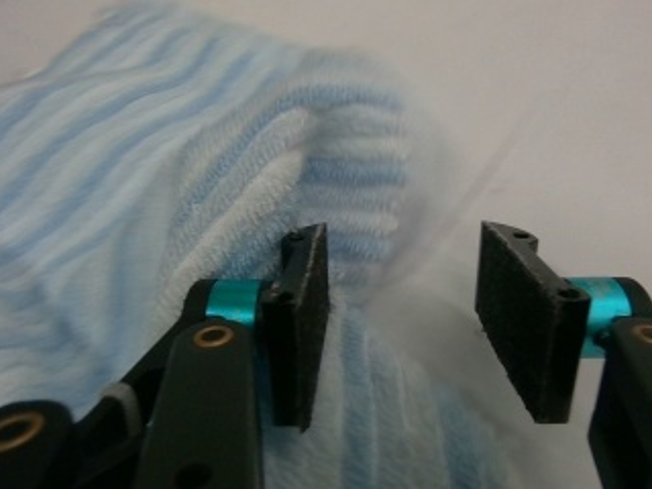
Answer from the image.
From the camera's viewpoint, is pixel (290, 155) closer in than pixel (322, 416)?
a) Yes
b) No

b) No

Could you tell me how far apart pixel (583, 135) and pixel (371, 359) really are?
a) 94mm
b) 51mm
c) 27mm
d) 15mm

a) 94mm

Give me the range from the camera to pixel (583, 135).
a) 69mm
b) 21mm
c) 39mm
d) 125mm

d) 125mm

